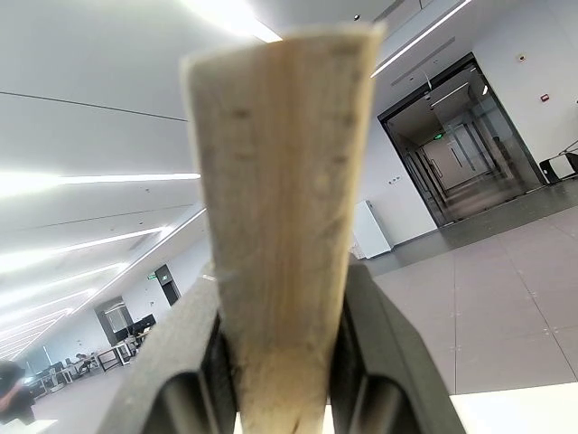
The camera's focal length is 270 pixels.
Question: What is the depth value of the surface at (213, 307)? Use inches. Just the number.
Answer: 2.5

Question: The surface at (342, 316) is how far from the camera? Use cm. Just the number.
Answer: 6.2

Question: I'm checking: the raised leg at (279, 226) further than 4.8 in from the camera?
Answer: no

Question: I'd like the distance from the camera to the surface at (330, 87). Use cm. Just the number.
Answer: 4.4

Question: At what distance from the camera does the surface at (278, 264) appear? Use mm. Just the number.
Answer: 55

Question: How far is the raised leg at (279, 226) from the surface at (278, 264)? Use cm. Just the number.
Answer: 0.8

